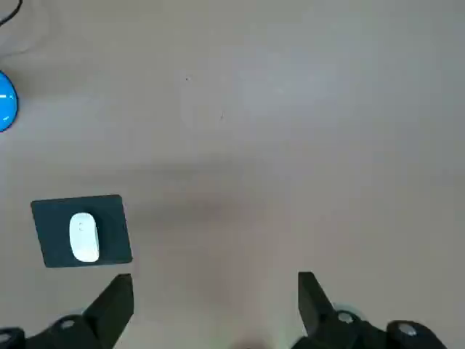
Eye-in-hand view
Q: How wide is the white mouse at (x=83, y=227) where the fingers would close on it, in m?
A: ~0.063 meters
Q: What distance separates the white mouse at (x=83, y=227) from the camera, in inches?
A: ~23.8 inches
